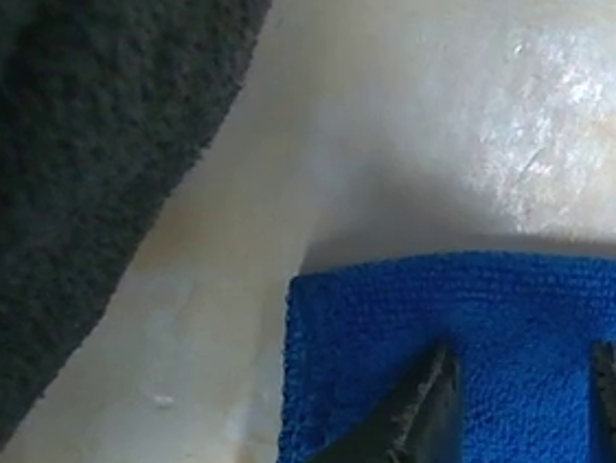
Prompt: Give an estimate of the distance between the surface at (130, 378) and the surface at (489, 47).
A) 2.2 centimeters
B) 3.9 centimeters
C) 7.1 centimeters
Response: C)

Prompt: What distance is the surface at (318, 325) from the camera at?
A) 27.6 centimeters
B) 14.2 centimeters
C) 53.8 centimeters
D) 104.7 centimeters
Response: B)

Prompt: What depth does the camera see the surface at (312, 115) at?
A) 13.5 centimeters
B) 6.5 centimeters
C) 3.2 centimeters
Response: A)

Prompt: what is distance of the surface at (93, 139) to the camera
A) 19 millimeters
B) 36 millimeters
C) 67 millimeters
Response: C)

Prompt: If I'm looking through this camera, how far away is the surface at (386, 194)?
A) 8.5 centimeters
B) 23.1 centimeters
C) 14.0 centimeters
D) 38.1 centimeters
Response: C)

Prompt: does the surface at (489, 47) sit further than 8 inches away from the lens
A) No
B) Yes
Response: A)

